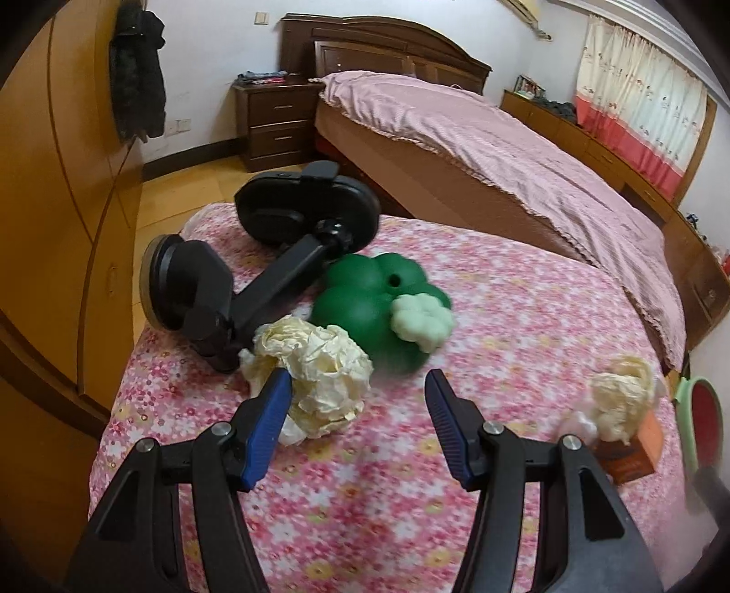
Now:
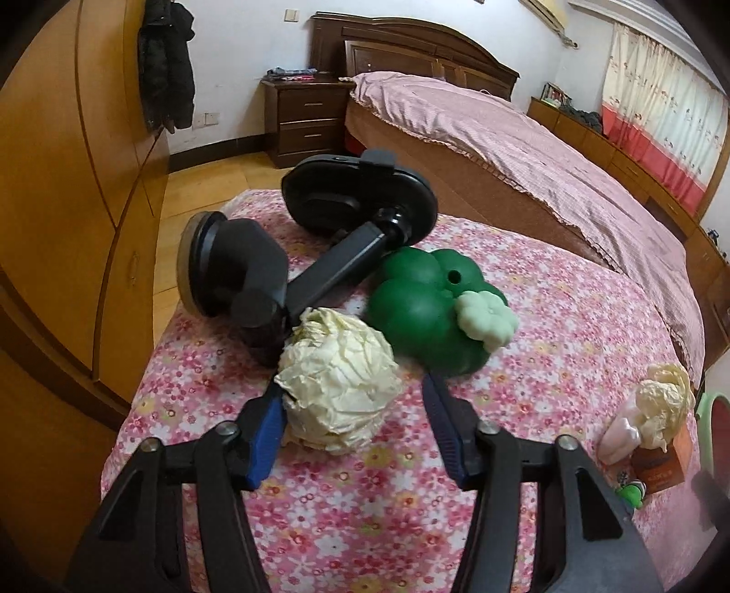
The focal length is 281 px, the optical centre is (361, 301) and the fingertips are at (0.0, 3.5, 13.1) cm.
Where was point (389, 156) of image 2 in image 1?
[332, 168]
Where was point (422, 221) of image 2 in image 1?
[363, 228]
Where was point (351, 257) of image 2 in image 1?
[290, 269]
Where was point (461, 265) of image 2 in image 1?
[402, 268]
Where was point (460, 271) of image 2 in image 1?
[401, 274]
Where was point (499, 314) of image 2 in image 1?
[433, 315]
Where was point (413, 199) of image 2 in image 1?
[354, 209]
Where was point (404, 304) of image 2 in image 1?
[342, 310]
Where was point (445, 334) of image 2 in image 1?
[380, 337]
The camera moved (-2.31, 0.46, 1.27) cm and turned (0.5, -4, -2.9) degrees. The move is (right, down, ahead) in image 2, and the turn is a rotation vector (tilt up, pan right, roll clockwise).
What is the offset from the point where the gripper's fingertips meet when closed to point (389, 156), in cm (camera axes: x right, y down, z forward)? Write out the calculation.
Same point in image 1: (332, 168)
Lens distortion: too large to triangulate
Estimated depth ≈ 16.9 cm
Right of the camera ≈ 1.9 cm
Down from the camera ≈ -9.7 cm
Offset = (right, down, depth) − fingertips = (1.9, -9.7, 16.9) − (0.0, 3.5, 13.1) = (1.9, -13.2, 3.8) cm
Would closing now pinch that exact spot? no
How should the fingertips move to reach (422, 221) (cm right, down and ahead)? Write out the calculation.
Same point in image 1: (363, 228)
Lens distortion: small
Corrected for the turn = (363, 228) rotated by (-0.5, 4, 2.9) degrees = (386, 231)
Shift in x = 386 − 422 = -36 px
Pixels from centre = 386 − 361 = 25 px
Depth = (focal length × move right − pixels from centre × move ahead) ÷ shift = (281 × (-2.31) − 25 × 1.27) ÷ (-36) = (-649.11 − 31.75) ÷ (-36) = -680.86 ÷ (-36) = 18.9 cm
Right of the camera ≈ 4.3 cm
Down from the camera ≈ -5.7 cm
Offset = (right, down, depth) − fingertips = (4.3, -5.7, 18.9) − (0.0, 3.5, 13.1) = (4.3, -9.2, 5.8) cm
Would closing now pinch that exact spot? no
